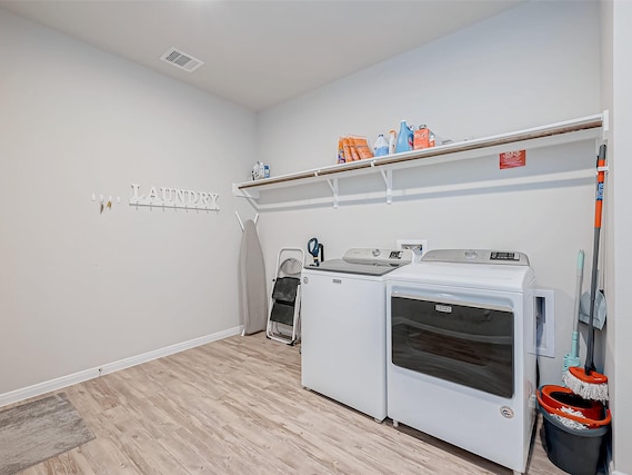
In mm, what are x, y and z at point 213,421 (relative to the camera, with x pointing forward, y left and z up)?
(1916, 634, -1153)

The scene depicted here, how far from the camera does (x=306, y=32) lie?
233cm

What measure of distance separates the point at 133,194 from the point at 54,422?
5.80 feet

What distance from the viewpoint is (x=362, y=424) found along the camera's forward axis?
183cm

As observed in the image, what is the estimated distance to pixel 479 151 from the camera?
1.98 m

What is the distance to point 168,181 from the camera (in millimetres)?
3050

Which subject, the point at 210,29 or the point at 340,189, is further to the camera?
the point at 340,189

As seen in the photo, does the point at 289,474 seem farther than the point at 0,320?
No

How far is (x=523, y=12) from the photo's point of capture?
1.96m

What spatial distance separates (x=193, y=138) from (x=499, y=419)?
11.3 feet

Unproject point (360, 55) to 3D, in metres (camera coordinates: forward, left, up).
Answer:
(2.59, -0.40, 1.59)

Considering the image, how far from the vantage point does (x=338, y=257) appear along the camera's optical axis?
302 cm

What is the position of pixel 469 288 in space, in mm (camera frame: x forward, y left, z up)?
(1476, -784, -260)

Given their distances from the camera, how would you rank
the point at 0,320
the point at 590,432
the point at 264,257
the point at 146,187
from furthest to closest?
the point at 264,257, the point at 146,187, the point at 0,320, the point at 590,432

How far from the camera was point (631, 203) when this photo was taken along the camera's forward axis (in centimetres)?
119

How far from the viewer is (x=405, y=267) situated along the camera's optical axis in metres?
2.00

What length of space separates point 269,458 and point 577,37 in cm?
303

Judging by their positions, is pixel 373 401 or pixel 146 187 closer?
pixel 373 401

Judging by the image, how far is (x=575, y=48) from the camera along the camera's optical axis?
1766mm

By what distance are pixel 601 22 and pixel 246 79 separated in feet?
9.08

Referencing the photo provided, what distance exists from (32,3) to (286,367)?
3.21 meters

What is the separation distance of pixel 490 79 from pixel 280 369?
2813 mm

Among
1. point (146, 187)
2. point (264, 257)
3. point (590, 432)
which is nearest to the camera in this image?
point (590, 432)
